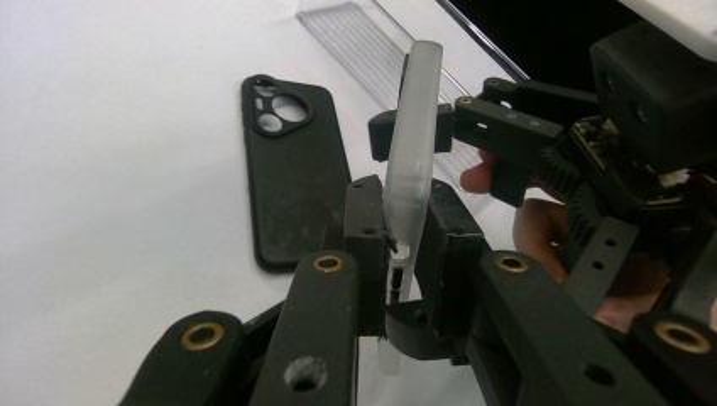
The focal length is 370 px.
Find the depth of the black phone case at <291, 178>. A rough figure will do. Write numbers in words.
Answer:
Twenty-six centimetres
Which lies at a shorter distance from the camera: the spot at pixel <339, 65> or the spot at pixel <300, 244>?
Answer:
The spot at pixel <300, 244>
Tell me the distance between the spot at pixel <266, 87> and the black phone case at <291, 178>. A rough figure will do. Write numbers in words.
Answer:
Nine centimetres
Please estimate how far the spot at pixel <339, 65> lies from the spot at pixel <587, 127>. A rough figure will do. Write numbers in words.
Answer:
Twenty-six centimetres
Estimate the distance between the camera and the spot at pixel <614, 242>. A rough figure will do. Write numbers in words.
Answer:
Twelve centimetres
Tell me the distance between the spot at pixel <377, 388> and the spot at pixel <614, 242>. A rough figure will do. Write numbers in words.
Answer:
Sixteen centimetres
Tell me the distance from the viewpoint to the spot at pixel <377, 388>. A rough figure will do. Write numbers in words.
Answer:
Twenty-two centimetres
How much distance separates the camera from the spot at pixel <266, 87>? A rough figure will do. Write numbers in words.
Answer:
Thirty centimetres
